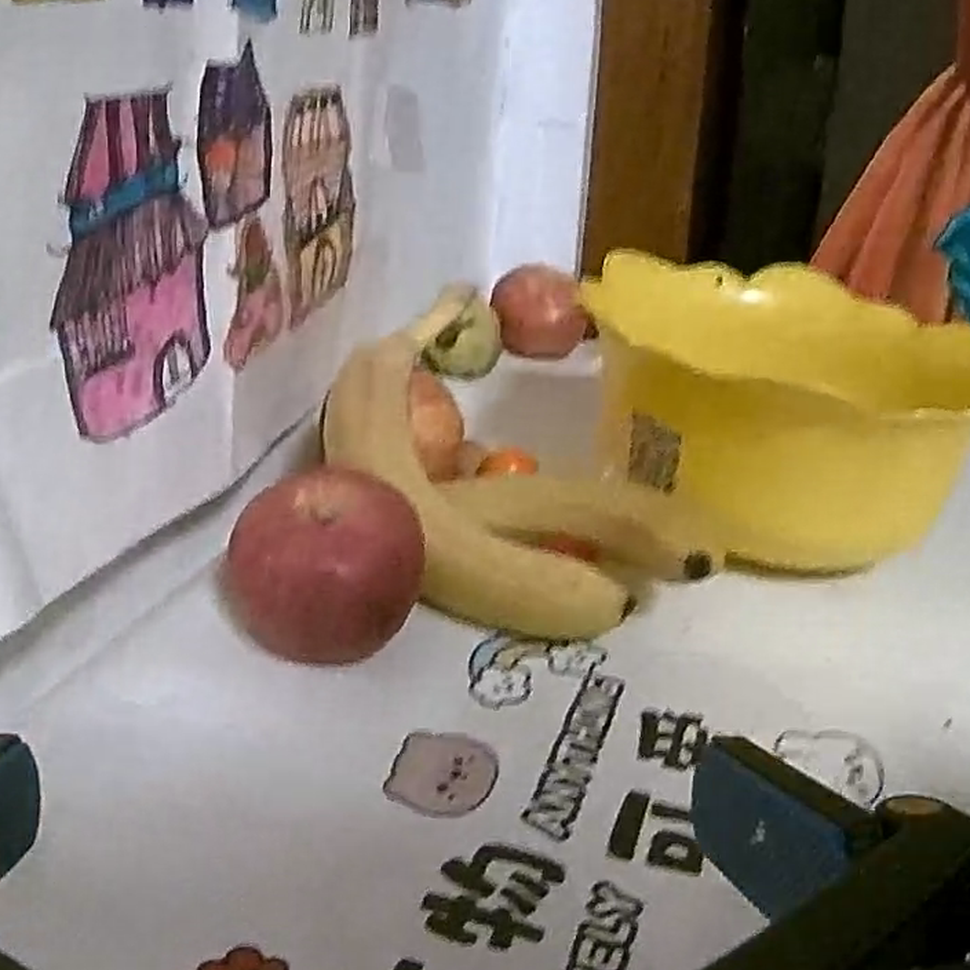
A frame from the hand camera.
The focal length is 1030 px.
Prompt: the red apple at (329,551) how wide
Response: It's about 66 millimetres across.

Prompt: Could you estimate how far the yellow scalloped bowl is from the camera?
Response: The depth is 357 millimetres.

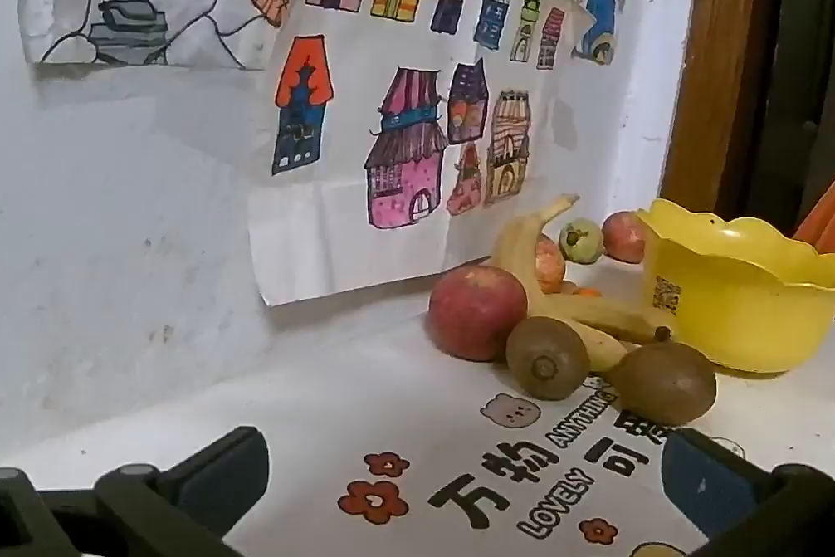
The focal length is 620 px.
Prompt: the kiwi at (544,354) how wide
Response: It's about 55 millimetres across.

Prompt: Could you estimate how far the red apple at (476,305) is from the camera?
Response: The depth is 409 millimetres.

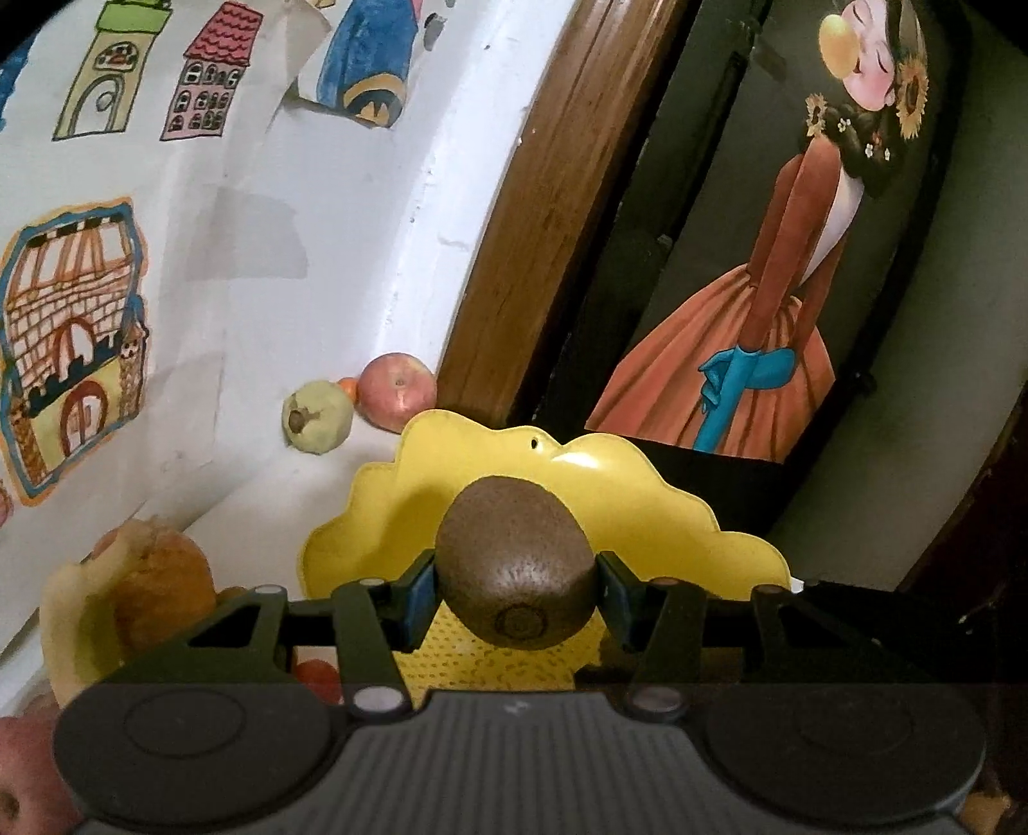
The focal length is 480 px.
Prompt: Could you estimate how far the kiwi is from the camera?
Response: The depth is 125 millimetres.

